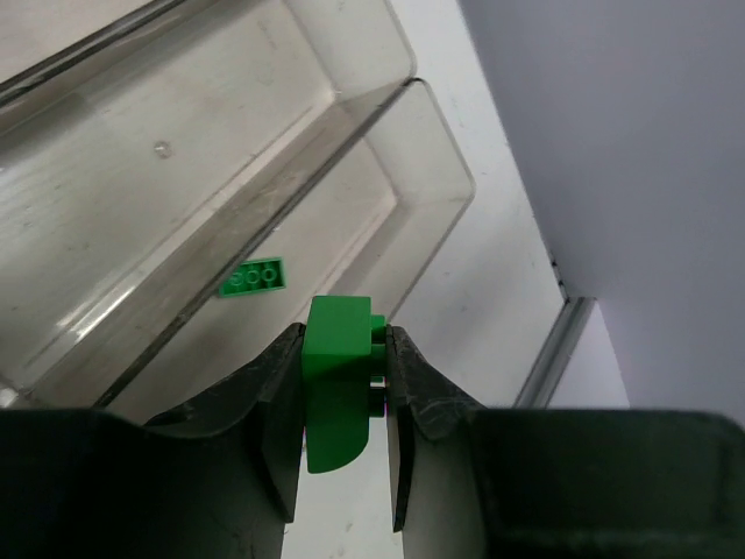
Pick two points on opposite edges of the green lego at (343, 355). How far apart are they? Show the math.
Actual size: about 5.1 cm
Edge pixels: (343, 297), (343, 465)
Size in pixels = 465 - 297 = 168 px
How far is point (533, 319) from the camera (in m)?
0.463
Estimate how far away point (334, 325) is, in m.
0.134
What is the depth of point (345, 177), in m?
0.282
